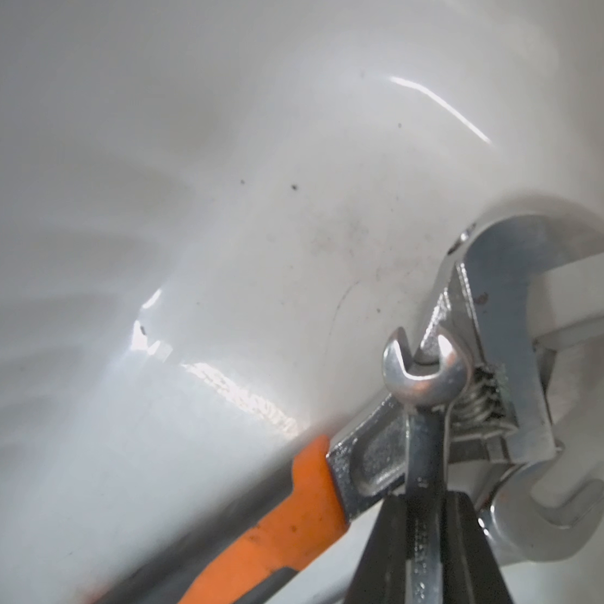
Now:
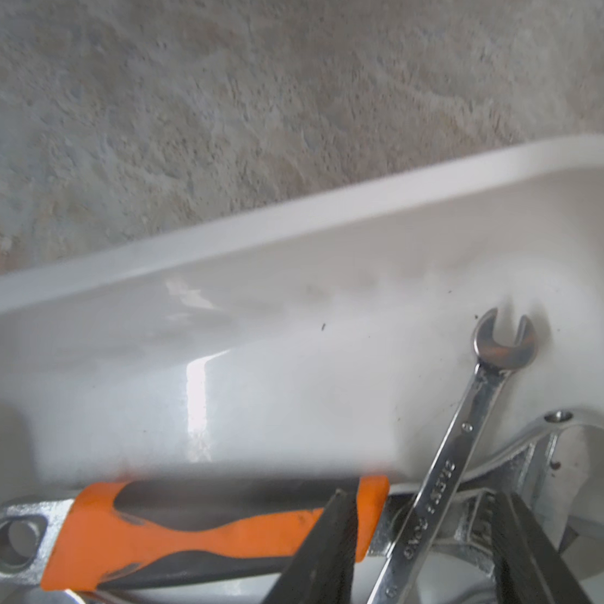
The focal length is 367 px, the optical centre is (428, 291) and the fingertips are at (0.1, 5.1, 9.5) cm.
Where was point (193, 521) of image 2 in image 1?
out of view
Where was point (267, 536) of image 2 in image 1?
[233, 575]
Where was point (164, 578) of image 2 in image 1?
out of view
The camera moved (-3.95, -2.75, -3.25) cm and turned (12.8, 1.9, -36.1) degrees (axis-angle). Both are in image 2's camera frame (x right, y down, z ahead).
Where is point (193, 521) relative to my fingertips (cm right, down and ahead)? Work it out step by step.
Match in image 1: out of view, so can't triangulate
Estimated depth ≈ 10.6 cm
Right of the camera ≈ -6.8 cm
Down from the camera ≈ 6.2 cm
Offset = (right, down, depth) − fingertips = (-6.8, 6.2, 10.6) − (0.1, 5.1, 9.5) = (-6.9, 1.1, 1.1) cm
Would the fingertips close on that exact spot? no
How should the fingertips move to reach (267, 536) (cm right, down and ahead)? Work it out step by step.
Match in image 1: (233, 575)
Lens distortion: small
Corrected for the turn = (233, 575) rotated by (-12.8, -1.9, 36.1) degrees = (-6, 509)
Shift in x = -6 − 267 = -273 px
Pixels from centre = -6 − 428 = -434 px
Depth = (focal length × move right − pixels from centre × move ahead) ÷ shift = (367 × (-3.95) − (-434) × (-3.25)) ÷ (-273) = (-1449.65 − 1410.5) ÷ (-273) = -2860.15 ÷ (-273) = 10.5 cm
Right of the camera ≈ -4.6 cm
Down from the camera ≈ 6.5 cm
Offset = (right, down, depth) − fingertips = (-4.6, 6.5, 10.5) − (0.1, 5.1, 9.5) = (-4.7, 1.4, 1.0) cm
Would the fingertips close on that exact spot? maybe
